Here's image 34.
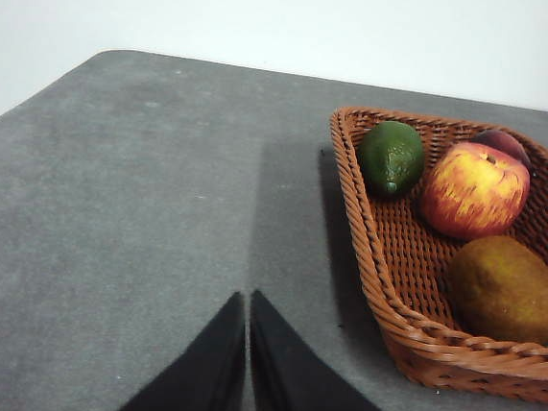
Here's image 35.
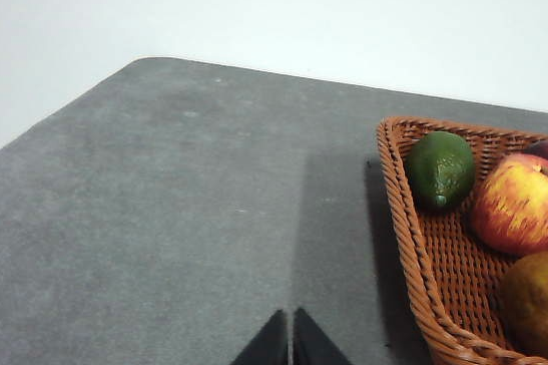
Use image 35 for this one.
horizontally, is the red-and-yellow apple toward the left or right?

Right.

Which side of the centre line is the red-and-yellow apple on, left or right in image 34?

Right.

